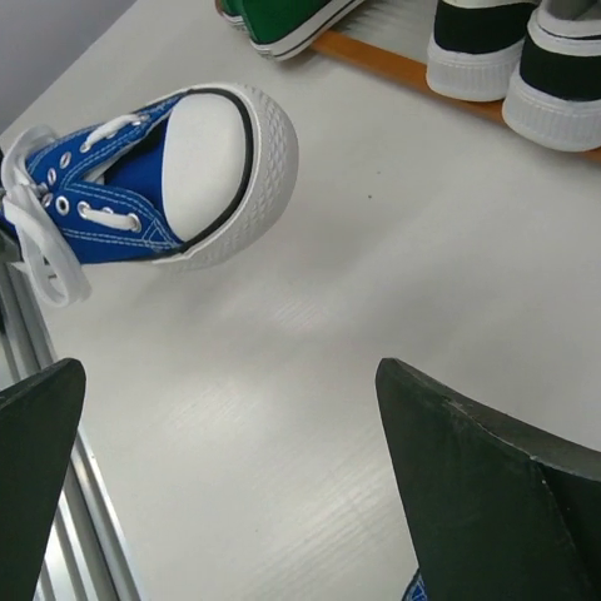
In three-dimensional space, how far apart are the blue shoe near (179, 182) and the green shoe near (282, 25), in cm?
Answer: roughly 33.2 centimeters
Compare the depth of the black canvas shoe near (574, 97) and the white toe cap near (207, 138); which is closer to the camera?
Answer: Closer: the white toe cap
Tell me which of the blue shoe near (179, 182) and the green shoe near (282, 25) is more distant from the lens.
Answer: I'd go with the green shoe.
